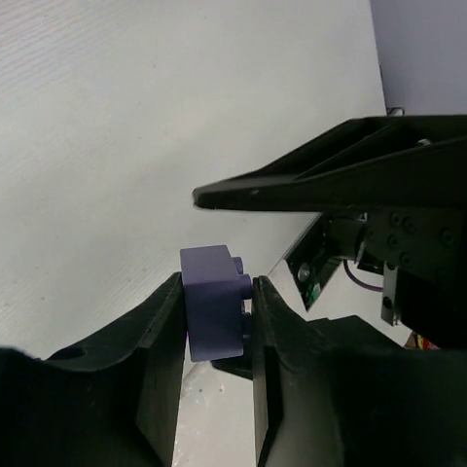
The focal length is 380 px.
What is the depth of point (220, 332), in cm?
13.2
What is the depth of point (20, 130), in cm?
26.5
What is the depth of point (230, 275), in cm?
12.9
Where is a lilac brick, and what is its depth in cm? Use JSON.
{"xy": [214, 286], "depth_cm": 12.6}
